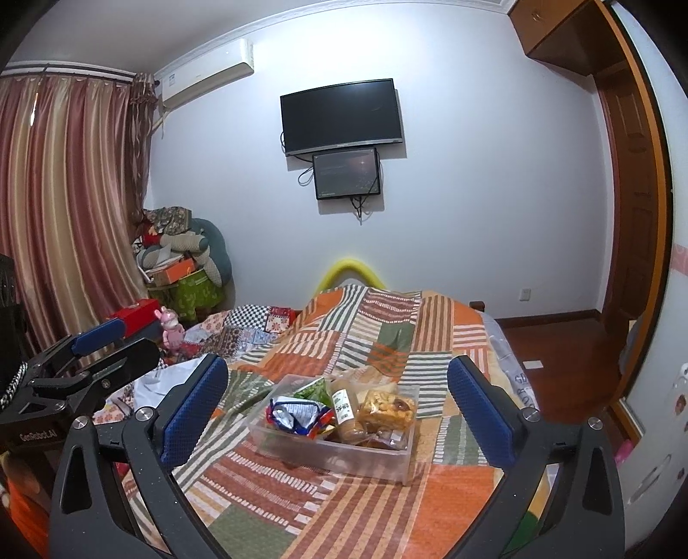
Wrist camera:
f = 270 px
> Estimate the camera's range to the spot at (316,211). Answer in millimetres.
about 1667 mm
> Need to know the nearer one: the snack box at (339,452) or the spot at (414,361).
the snack box at (339,452)
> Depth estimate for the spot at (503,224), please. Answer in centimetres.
about 144.5 cm
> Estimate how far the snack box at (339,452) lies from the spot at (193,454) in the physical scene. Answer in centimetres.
about 28.0 cm
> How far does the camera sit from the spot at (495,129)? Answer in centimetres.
about 124.6 cm
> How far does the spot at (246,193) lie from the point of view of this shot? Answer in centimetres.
about 171.2 cm
